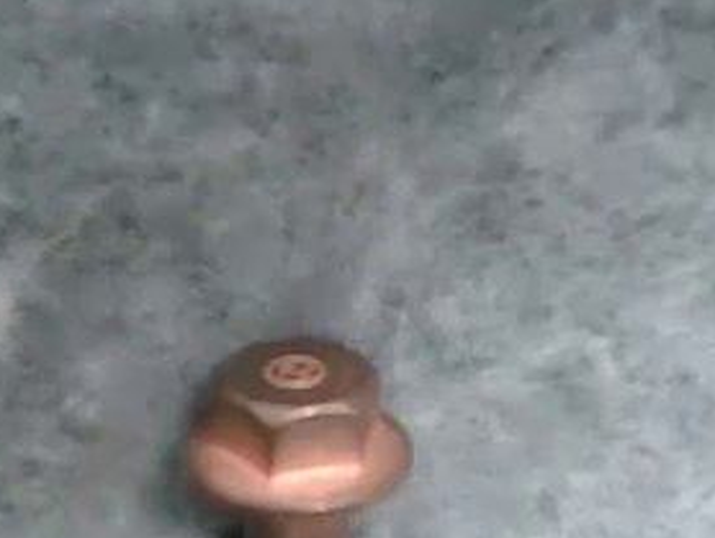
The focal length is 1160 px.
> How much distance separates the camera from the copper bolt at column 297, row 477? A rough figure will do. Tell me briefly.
That's 0.10 meters.
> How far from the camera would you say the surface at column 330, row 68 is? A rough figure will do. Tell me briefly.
0.10 meters from the camera.
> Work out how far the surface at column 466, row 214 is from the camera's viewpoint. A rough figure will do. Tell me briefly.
The camera is 0.11 meters from the surface at column 466, row 214.
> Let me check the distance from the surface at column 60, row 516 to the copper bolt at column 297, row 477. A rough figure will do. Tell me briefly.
Straight line: 0.03 meters.
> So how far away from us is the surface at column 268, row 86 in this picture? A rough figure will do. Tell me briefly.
Somewhere near 0.10 meters.
